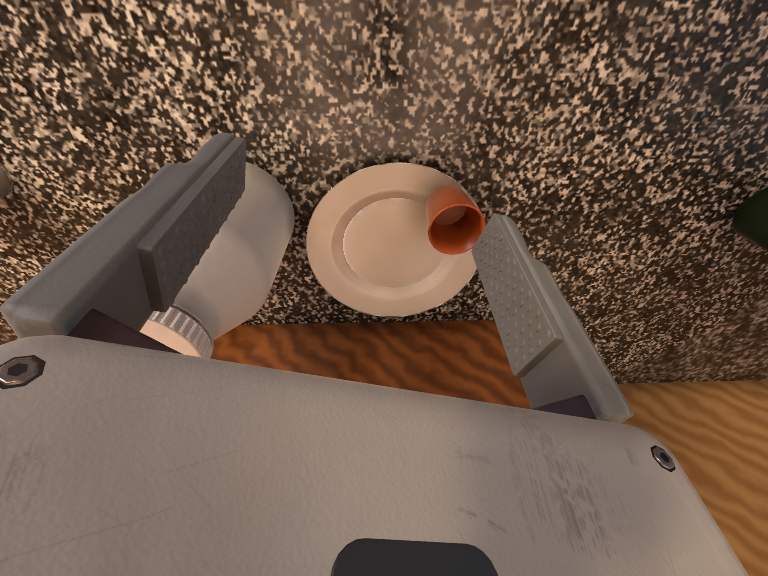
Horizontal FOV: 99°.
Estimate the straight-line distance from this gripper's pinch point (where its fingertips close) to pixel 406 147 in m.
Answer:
0.24

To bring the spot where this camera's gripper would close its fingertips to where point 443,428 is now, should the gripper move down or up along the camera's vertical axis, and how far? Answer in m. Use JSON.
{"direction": "down", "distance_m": 0.058}

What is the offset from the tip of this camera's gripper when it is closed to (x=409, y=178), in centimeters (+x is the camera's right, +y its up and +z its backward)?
(3.2, 8.0, -21.2)

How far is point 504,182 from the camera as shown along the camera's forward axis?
0.38 metres

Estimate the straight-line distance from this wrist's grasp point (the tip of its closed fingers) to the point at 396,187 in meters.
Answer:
0.23

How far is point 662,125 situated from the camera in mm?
341

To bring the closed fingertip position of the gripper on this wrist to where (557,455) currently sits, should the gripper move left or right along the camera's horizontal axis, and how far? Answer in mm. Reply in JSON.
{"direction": "right", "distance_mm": 32}

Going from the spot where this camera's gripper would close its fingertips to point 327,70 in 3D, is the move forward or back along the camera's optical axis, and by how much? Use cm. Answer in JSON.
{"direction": "forward", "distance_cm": 16.3}

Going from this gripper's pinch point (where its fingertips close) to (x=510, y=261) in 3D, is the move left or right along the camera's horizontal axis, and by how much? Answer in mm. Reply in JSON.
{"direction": "right", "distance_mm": 52}

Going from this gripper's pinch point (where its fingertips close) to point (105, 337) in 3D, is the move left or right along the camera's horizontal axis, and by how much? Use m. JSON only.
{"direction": "left", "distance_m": 0.045}

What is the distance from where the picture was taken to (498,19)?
28.4 centimetres

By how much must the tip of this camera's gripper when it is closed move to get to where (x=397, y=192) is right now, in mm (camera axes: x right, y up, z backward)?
(20, 69, -225)

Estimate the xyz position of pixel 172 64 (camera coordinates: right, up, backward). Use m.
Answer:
(-0.192, 0.203, -0.298)

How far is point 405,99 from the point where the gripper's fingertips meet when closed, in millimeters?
233

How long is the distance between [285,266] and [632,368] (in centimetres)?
63.2

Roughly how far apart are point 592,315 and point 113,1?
2.165 feet

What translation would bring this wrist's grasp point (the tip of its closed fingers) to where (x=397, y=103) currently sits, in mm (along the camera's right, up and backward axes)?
(18, 144, -181)

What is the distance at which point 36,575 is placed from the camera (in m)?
0.03

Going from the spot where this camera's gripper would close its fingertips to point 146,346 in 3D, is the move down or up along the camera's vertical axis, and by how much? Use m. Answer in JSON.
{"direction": "down", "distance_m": 0.047}

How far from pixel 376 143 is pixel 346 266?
157 mm
